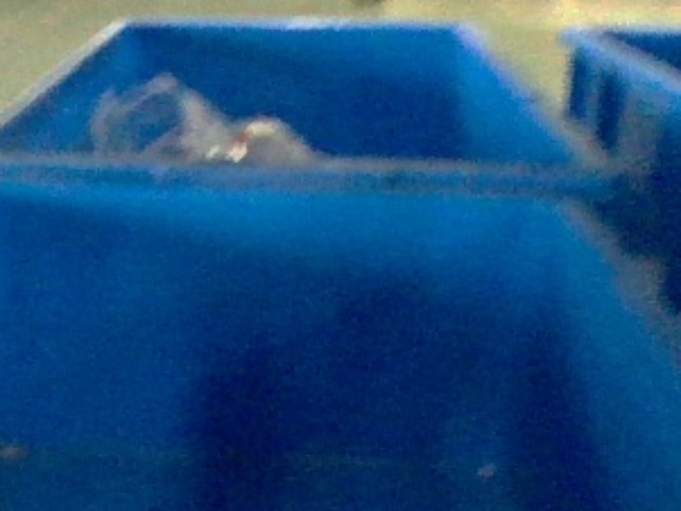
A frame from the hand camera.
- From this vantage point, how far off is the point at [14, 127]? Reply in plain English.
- Roughly 53.9 centimetres from the viewpoint.
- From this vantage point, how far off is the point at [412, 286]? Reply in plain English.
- Roughly 46.0 centimetres from the viewpoint.
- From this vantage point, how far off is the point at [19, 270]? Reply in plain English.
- Roughly 45.2 centimetres from the viewpoint.
